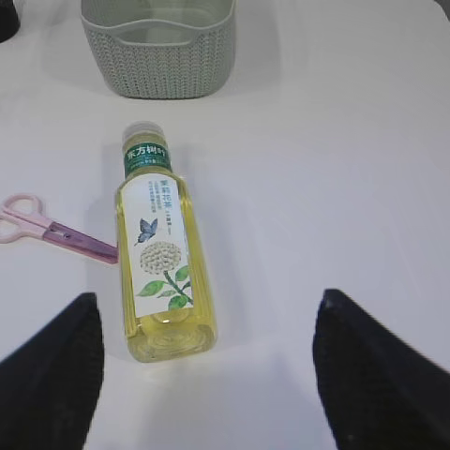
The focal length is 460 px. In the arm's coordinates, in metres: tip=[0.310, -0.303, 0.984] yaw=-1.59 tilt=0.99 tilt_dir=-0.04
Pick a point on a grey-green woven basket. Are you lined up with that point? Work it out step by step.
Grey-green woven basket: pixel (158, 56)
Going straight down, the gripper lands at: (193, 423)
Error right in the picture ≈ -0.033 m
Error up in the picture ≈ 0.318 m
Picture right, in the arm's axes = (cos(yaw), sin(yaw)) = (cos(-1.59), sin(-1.59)) = (-0.019, -1.000)
Picture up, in the arm's axes = (-sin(yaw), cos(yaw)) = (1.000, -0.019)
Move = error right * picture right + error up * picture up = -0.033 * (-0.019, -1.000) + 0.318 * (1.000, -0.019) = (0.319, 0.027) m
New position = tip + move = (0.310, -0.303) + (0.319, 0.027) = (0.629, -0.276) m
Length of the move = sqrt(0.319^2 + 0.027^2) = 0.320 m
Lined up (within 0.02 m)? 0.320 >= 0.02, so no
